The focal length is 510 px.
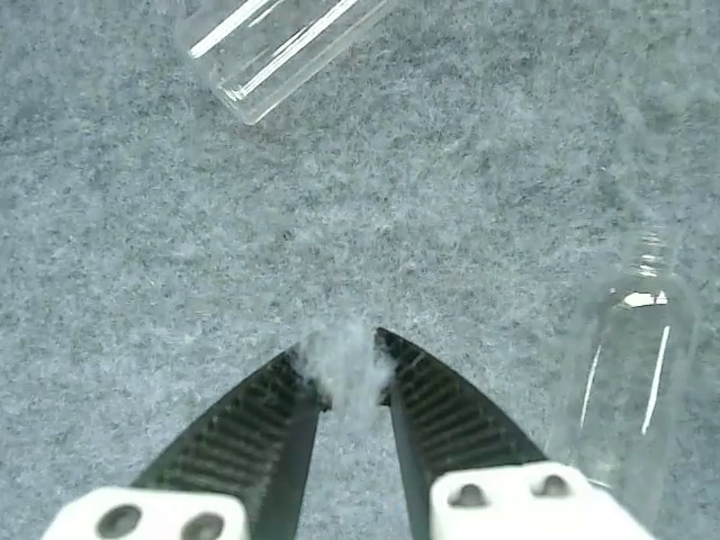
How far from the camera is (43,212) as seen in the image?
0.225m

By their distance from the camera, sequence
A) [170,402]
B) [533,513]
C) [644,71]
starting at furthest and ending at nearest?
[170,402] → [644,71] → [533,513]

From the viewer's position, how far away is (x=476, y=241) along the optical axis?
0.213 metres

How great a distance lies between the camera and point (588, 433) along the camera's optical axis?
220 mm

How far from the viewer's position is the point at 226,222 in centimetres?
22.0

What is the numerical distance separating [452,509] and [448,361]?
0.483 feet

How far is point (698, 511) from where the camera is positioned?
22.1cm

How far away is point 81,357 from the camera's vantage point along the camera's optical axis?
231 millimetres

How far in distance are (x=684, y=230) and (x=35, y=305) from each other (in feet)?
0.923

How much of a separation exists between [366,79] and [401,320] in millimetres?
101

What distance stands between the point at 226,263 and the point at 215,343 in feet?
0.119

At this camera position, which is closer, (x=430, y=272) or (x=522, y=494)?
(x=522, y=494)

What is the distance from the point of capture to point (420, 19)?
0.670 feet

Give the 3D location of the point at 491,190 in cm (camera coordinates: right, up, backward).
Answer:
(5.4, 3.4, -21.0)

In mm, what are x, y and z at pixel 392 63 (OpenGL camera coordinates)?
(12, 85, -207)

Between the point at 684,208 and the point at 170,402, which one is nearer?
the point at 684,208

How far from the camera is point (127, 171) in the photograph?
0.220 meters

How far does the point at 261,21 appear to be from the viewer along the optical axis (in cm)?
20.9

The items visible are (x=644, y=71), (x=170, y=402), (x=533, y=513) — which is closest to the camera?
(x=533, y=513)

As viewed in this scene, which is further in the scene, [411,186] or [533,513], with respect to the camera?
[411,186]

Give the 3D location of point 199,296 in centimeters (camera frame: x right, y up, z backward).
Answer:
(-7.1, -1.1, -22.4)

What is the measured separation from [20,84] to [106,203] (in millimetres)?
62

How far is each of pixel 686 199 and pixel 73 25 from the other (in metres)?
0.264
